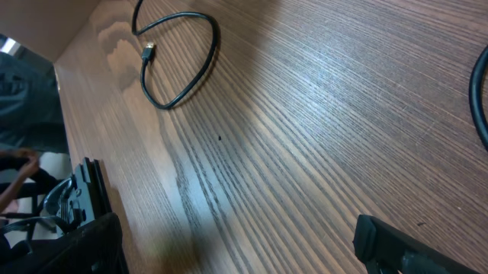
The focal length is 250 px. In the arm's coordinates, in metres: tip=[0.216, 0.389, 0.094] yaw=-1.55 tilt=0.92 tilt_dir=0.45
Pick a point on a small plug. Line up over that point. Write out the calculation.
Small plug: pixel (148, 52)
Spot straight below the gripper: (311, 231)
Offset right in the image ≈ -0.213 m
Offset up in the image ≈ 0.245 m
Image right, in the arm's axes = (cos(yaw), sin(yaw)) = (cos(-1.55), sin(-1.55)) = (0.021, -1.000)
Image up, in the arm's axes = (-sin(yaw), cos(yaw)) = (1.000, 0.021)
Move = offset right · image right + offset up · image up = -0.213 · (0.021, -1.000) + 0.245 · (1.000, 0.021) = (0.241, 0.218) m
Target = tip + move = (0.216, 0.389) + (0.241, 0.218) = (0.457, 0.607) m
Distance to move = √(0.241² + 0.218²) = 0.325 m
Lined up before moving (within 0.02 m)? 0.325 ≥ 0.02, so no
